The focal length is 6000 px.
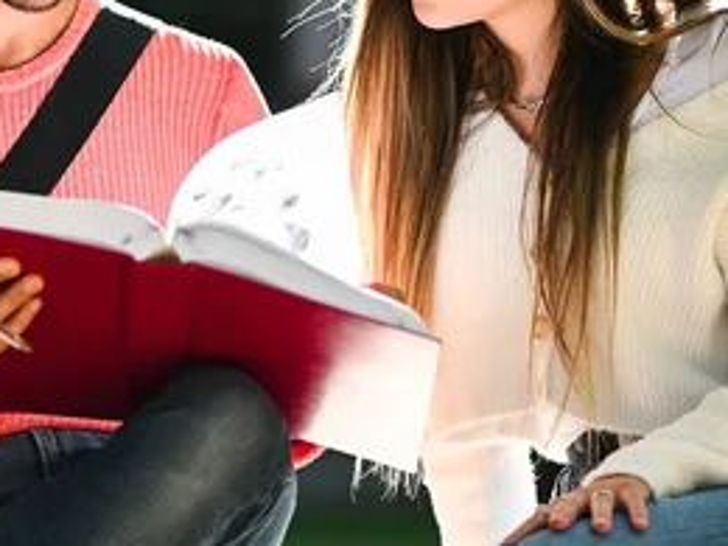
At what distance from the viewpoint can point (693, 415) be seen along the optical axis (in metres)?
5.76

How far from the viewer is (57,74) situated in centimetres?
648

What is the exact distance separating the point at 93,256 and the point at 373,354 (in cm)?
34

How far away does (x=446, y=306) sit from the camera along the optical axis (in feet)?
20.6

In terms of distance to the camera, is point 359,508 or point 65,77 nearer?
point 65,77

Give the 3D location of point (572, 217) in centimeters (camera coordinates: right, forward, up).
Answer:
(21, 604, 6)

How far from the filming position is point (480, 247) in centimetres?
625

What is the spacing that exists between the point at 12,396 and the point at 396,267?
529 mm

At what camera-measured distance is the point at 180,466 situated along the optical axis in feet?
18.5

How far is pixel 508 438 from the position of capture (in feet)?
20.6

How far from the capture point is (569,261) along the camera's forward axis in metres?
6.02

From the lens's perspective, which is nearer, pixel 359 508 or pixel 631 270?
pixel 631 270

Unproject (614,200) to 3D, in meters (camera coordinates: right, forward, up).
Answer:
(0.25, 6.04, 0.07)

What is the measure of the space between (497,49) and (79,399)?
719mm

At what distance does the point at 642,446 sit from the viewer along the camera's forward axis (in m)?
5.72

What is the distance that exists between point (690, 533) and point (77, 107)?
1.15m

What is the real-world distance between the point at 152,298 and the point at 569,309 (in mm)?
627

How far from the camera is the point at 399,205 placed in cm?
632

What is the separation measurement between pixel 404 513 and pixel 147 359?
1718 centimetres

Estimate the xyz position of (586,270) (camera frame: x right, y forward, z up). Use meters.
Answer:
(0.22, 6.01, 0.00)
